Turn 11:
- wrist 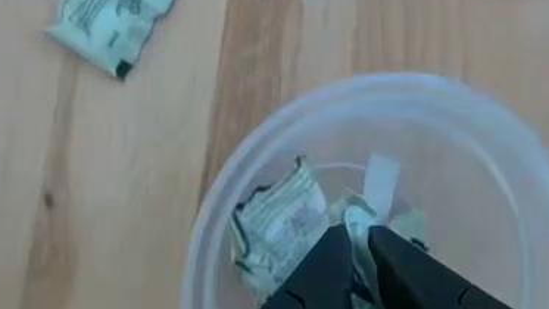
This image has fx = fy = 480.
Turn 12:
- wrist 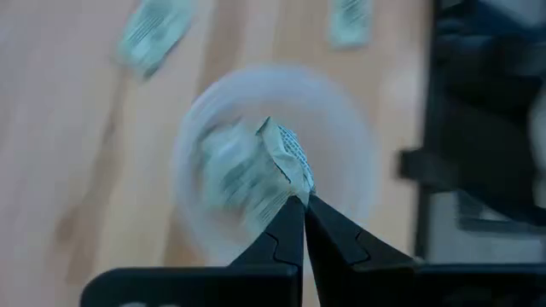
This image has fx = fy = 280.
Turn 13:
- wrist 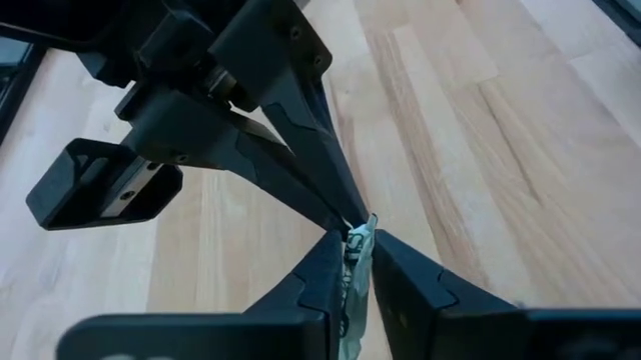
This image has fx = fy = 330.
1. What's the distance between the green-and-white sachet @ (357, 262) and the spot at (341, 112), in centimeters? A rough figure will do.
22 cm
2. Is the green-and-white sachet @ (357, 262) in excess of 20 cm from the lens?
nope
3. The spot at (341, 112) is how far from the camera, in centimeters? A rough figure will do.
30 cm
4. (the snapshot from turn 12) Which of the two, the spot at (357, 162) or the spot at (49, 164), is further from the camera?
the spot at (357, 162)
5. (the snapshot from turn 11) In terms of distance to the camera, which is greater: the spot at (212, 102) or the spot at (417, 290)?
the spot at (212, 102)
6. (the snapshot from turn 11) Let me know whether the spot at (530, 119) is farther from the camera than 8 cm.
yep
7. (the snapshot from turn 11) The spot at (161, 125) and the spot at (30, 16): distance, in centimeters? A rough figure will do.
5 cm
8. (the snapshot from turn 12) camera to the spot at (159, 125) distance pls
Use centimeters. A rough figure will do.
17 cm
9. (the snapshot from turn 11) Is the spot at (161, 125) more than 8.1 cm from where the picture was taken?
yep
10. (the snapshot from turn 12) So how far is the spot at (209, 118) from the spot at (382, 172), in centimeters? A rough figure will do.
14 cm
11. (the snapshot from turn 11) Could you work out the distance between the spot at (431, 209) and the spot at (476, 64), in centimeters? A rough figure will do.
6 cm
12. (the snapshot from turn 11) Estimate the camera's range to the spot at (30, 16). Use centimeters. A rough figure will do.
15 cm
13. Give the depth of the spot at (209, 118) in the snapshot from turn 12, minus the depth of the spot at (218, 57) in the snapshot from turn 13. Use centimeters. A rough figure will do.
8 cm
